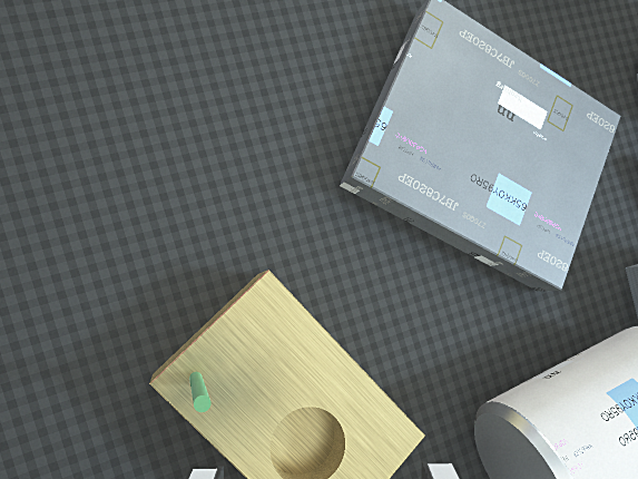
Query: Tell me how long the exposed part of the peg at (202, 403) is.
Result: 0.061 m
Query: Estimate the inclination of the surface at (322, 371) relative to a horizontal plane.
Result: 0 degrees
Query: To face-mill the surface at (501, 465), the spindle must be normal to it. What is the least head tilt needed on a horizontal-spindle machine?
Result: 0 degrees
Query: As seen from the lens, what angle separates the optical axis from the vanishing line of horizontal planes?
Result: 73 degrees
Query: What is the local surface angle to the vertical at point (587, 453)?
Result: 68 degrees
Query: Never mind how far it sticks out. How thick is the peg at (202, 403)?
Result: 0.005 m
